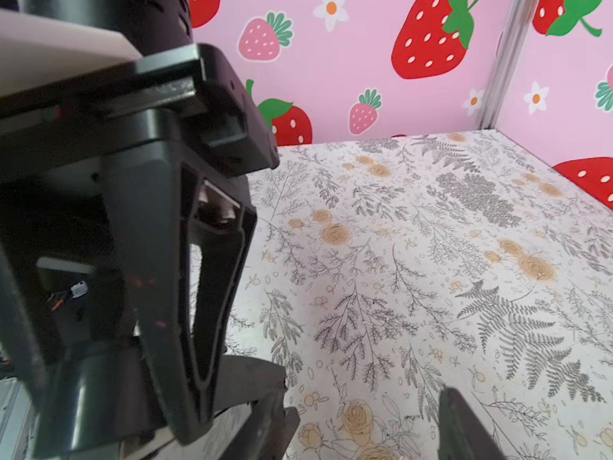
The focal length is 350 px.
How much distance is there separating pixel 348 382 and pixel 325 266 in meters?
0.139

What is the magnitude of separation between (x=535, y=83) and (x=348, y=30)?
0.411 m

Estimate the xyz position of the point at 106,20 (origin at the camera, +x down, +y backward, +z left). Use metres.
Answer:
(-0.065, -0.125, 0.065)

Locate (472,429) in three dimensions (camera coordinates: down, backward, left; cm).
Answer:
(4.0, -7.4, -3.6)

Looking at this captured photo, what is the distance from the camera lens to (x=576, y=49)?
573 millimetres

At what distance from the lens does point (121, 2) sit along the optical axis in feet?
0.425

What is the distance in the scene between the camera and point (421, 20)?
63.7cm

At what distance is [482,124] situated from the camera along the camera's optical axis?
0.803m

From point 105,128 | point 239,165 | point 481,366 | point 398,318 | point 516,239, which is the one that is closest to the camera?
point 105,128

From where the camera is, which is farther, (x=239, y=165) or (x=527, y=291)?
(x=527, y=291)

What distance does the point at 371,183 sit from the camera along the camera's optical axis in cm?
56.5

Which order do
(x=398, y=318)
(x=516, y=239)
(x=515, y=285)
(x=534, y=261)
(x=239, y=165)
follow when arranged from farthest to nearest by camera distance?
(x=516, y=239), (x=534, y=261), (x=515, y=285), (x=398, y=318), (x=239, y=165)

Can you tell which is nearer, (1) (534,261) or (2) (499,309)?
(2) (499,309)

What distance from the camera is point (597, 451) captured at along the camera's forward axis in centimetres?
26.8

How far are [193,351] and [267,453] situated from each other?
4.3 centimetres

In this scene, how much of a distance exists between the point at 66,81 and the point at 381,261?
1.211 ft

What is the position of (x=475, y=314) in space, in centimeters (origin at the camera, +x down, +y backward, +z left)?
(8.7, -37.2, -18.8)

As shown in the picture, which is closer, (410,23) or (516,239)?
(516,239)

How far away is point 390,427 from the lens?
292 millimetres

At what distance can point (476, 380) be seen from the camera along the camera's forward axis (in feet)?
1.042

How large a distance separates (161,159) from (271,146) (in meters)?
0.060

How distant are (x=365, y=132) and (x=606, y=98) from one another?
0.449 meters

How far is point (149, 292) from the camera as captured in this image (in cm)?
10.7
